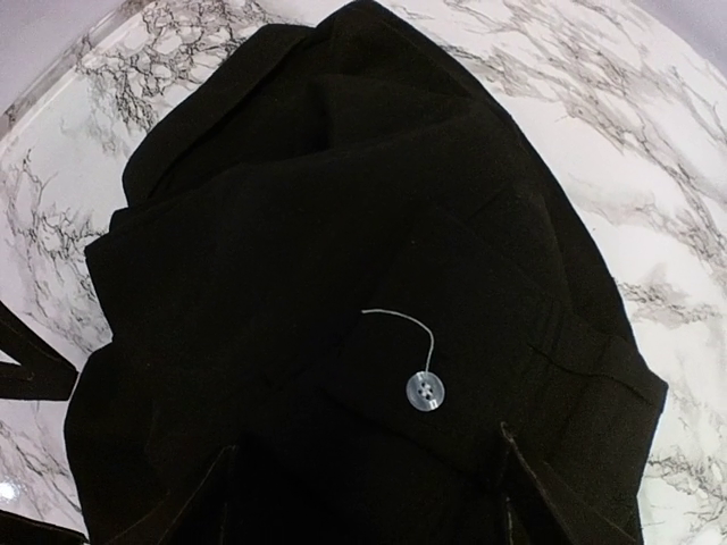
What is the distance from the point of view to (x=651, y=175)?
209 mm

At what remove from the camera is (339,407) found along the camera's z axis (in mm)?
97

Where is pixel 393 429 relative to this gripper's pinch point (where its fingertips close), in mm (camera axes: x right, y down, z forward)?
(9, -10, 3)

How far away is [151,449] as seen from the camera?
0.326 ft

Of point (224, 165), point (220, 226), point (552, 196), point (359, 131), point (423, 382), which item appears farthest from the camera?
point (224, 165)

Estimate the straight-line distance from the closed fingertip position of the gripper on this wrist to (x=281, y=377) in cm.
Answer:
3.2

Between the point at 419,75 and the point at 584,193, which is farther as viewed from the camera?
the point at 584,193

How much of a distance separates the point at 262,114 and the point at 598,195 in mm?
208

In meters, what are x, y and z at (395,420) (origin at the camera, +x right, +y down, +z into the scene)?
(0.011, 0.040, 0.098)

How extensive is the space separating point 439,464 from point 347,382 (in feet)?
0.113

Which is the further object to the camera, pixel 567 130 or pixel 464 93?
pixel 567 130

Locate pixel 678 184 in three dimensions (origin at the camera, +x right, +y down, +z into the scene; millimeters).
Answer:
(231, -60, 207)

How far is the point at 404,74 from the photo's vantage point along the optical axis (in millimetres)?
166

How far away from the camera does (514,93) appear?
8.93 inches

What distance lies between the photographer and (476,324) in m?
0.114

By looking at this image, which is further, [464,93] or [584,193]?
[584,193]

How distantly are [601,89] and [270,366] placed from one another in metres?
0.289

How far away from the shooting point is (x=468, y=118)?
0.139 m

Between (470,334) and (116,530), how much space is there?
0.543ft

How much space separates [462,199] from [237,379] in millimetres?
92

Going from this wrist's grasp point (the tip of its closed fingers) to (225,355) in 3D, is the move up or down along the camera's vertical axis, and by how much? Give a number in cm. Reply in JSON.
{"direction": "up", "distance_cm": 2.7}

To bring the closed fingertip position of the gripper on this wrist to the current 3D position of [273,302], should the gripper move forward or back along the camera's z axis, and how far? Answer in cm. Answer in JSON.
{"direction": "forward", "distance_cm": 2.0}

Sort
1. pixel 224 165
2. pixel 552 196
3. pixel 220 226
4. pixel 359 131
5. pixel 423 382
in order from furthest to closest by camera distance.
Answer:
pixel 224 165 > pixel 552 196 > pixel 359 131 > pixel 220 226 > pixel 423 382

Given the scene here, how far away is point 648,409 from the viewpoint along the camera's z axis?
11.6 centimetres

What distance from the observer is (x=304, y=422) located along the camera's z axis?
0.313 ft

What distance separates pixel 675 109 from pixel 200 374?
1.200ft

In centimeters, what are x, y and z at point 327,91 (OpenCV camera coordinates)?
(-1.2, -8.2, 16.7)
